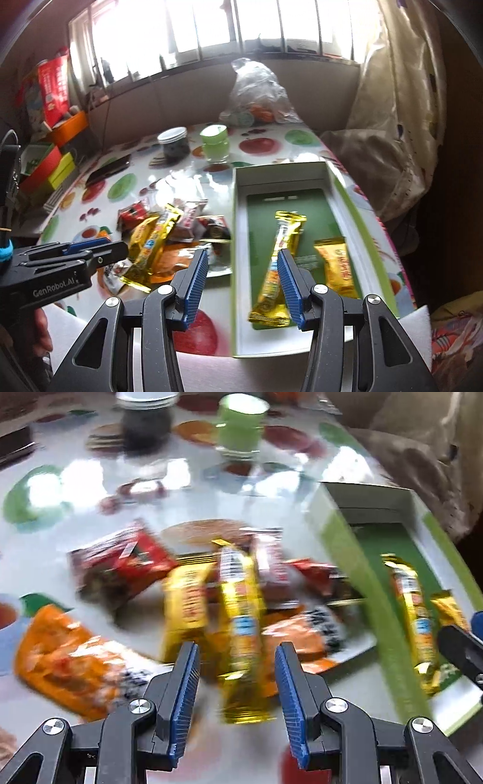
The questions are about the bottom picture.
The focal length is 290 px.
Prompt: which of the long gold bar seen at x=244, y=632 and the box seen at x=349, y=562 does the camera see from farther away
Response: box

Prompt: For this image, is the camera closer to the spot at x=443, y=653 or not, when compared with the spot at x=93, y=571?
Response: Yes.

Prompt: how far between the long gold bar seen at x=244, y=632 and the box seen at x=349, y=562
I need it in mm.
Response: 115

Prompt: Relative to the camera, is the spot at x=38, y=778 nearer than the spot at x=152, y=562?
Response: Yes.

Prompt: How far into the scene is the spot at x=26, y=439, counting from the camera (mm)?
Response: 257

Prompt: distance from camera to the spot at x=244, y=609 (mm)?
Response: 178

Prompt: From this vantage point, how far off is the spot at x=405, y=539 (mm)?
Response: 293

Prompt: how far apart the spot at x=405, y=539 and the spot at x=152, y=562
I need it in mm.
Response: 272

